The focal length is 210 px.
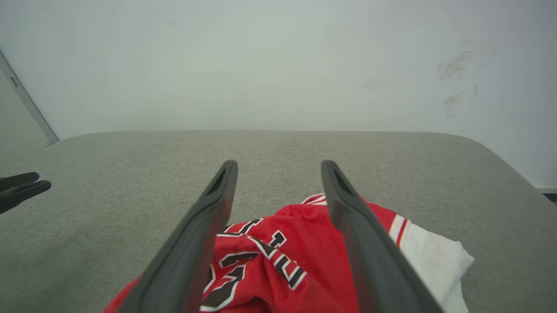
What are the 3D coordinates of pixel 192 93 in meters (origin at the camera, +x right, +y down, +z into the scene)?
(-0.263, -0.189, 0.657)

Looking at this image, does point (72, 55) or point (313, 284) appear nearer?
point (313, 284)

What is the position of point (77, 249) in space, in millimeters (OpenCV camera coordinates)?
(-256, 123, 260)

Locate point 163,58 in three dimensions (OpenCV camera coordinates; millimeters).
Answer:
(-330, -280, 613)

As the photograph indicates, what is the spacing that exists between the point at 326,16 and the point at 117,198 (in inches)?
22.47

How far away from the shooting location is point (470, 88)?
0.53 m

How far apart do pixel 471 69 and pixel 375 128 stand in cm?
26.5

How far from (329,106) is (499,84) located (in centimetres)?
43.2

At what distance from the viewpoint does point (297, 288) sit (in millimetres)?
158

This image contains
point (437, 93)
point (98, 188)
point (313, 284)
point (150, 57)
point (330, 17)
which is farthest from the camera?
point (150, 57)

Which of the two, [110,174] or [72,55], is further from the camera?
[72,55]

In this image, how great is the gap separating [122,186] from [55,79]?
70.9 cm

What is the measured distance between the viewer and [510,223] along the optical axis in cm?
25.0

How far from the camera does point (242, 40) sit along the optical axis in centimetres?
55.7

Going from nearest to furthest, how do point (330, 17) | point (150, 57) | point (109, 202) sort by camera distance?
point (109, 202)
point (330, 17)
point (150, 57)

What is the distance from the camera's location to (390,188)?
310mm

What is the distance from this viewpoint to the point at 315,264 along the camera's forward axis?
19.3cm

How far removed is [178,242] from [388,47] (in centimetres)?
61.7

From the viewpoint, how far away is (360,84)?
22.45 inches

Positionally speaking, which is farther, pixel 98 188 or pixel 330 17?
pixel 330 17

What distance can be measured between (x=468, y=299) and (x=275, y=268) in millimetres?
190

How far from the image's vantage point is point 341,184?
0.09 m

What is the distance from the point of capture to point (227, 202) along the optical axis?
87 mm
